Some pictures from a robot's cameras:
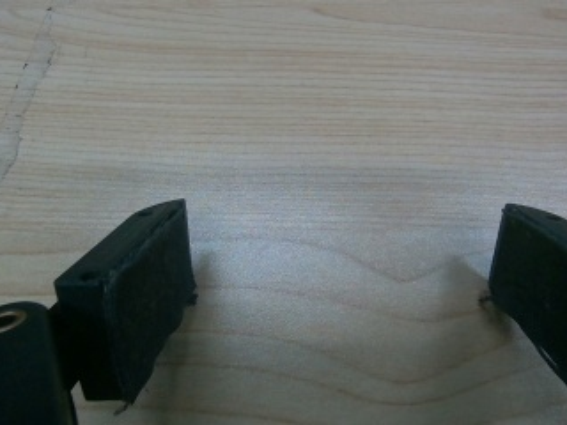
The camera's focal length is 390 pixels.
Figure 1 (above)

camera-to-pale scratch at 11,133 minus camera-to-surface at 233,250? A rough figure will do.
The pale scratch at 11,133 is 24 mm farther back.
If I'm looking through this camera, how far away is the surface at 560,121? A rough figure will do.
That's 124 mm.
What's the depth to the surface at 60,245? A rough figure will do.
Around 115 mm.
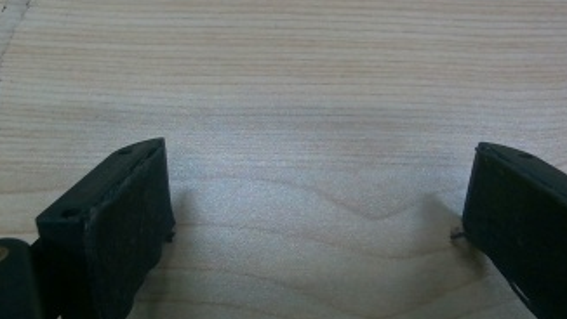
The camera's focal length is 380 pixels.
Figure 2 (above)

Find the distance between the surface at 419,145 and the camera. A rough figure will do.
Depth: 116 mm.
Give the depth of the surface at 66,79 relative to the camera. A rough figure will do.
127 mm.
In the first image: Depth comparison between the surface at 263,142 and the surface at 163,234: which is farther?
The surface at 263,142 is deeper.
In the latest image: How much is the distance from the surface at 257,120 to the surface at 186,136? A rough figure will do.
approx 23 mm
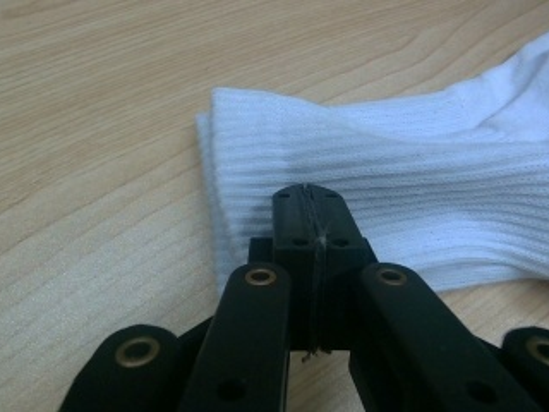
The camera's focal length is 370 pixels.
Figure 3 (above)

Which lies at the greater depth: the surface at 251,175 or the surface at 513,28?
The surface at 513,28 is the farther one.
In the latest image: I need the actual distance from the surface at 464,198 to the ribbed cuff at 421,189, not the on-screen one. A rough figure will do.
About 12 mm.
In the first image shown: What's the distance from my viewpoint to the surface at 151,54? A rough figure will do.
I'd say 149 mm.
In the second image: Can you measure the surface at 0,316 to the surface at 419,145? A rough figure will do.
It's about 106 mm.
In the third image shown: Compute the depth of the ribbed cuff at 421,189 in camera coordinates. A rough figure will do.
104 mm.
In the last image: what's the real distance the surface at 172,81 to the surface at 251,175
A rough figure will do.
Straight line: 65 mm.
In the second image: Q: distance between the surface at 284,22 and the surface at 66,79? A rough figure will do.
Roughly 78 mm.
